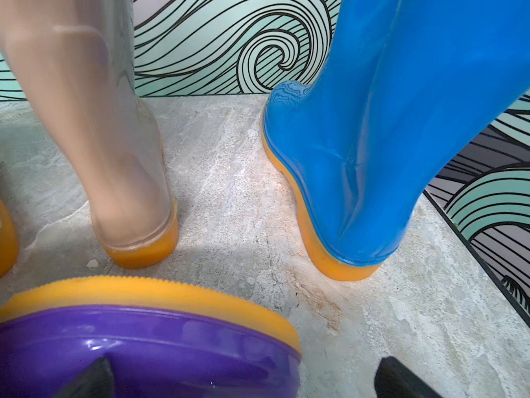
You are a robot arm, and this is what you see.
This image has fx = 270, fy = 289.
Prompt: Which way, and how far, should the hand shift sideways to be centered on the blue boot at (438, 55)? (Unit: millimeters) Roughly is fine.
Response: 76 mm right

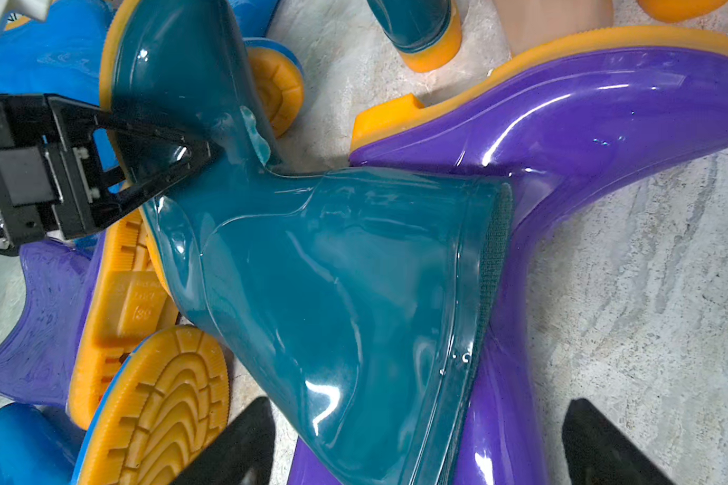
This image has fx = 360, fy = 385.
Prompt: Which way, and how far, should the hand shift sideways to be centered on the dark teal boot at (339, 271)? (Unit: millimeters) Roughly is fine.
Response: 42 mm left

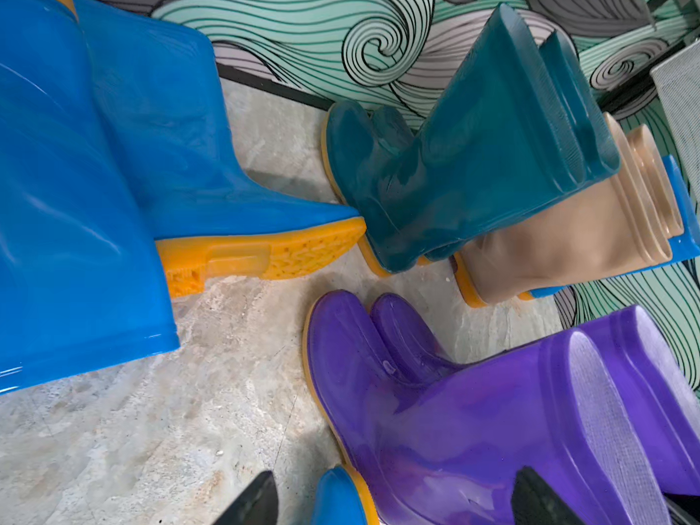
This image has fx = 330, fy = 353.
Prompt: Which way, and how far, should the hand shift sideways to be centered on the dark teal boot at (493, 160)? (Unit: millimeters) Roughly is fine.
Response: 91 mm right

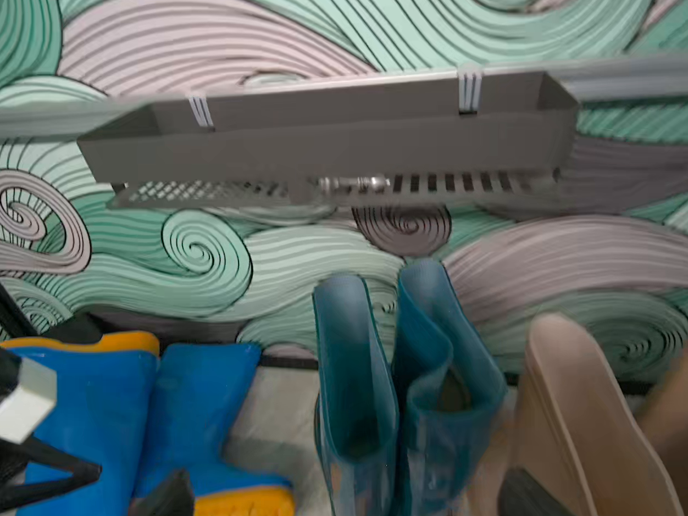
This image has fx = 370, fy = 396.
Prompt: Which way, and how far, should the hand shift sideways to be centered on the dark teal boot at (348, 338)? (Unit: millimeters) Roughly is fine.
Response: 4 mm right

